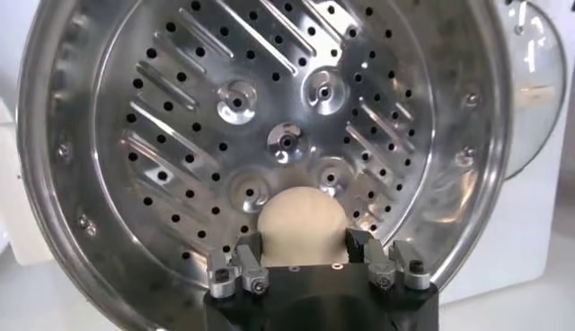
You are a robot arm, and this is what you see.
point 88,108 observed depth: 19.3 centimeters
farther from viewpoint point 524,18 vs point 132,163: point 524,18
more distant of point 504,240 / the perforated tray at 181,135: point 504,240
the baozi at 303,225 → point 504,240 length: 49.5 centimeters
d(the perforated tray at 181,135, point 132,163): 4.1 centimeters
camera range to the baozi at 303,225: 22.4 centimeters
